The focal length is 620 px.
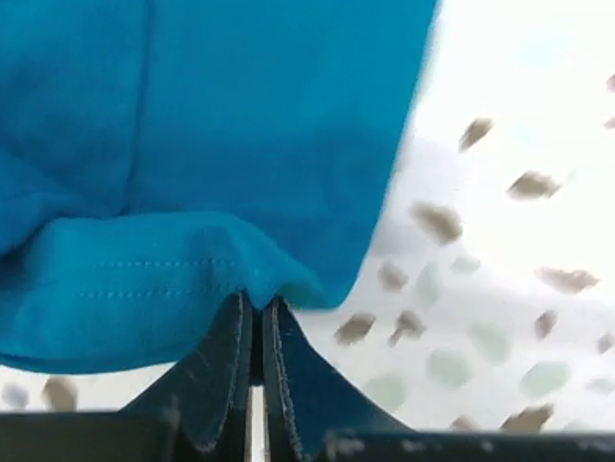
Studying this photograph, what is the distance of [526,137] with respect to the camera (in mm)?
197

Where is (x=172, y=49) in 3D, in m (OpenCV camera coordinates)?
(-0.045, -0.061, 0.203)

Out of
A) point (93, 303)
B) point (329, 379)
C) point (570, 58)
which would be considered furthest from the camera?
point (570, 58)

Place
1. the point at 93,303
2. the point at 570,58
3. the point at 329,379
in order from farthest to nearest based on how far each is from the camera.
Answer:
the point at 570,58, the point at 93,303, the point at 329,379

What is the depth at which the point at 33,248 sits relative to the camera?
0.520 ft

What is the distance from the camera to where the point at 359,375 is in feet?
0.729

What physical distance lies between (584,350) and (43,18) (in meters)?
0.214

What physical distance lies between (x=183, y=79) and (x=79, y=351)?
102 mm

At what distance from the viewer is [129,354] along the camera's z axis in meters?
0.144

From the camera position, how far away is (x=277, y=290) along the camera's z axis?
0.143 m

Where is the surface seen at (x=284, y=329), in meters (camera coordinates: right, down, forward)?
(-0.005, 0.019, 0.118)

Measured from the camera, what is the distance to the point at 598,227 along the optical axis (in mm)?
200

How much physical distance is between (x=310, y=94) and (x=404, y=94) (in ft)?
0.098

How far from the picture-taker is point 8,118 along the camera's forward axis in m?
0.211

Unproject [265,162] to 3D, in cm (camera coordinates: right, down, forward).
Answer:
(-1.4, -2.3, 20.6)

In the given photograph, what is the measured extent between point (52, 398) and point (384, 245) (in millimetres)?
148

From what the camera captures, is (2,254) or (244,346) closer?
(244,346)

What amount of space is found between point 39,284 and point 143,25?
0.322 ft

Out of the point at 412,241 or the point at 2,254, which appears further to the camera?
the point at 412,241

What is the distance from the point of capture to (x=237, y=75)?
20.2 centimetres

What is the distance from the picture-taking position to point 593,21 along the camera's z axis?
187 millimetres

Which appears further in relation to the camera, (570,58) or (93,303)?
(570,58)

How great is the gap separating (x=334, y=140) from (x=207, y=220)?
72 mm
